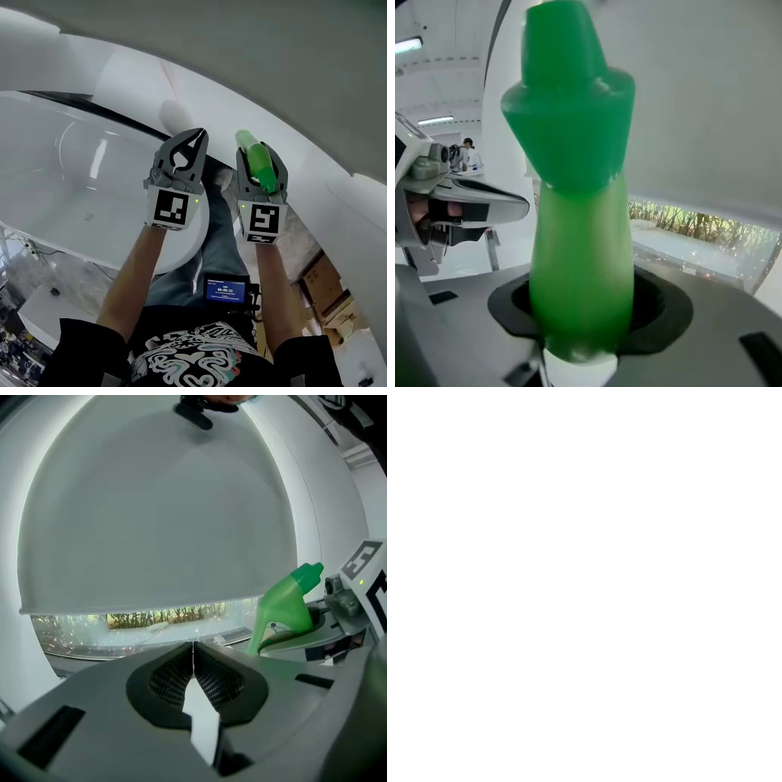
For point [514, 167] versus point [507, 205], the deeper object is point [514, 167].
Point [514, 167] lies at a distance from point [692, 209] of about 0.655 metres.
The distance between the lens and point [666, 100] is 0.116 metres.
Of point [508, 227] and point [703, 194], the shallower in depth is point [703, 194].
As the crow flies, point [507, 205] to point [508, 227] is 0.580 metres.
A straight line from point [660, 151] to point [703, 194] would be 0.067 metres long.
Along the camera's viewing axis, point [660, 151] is 0.136 metres out.
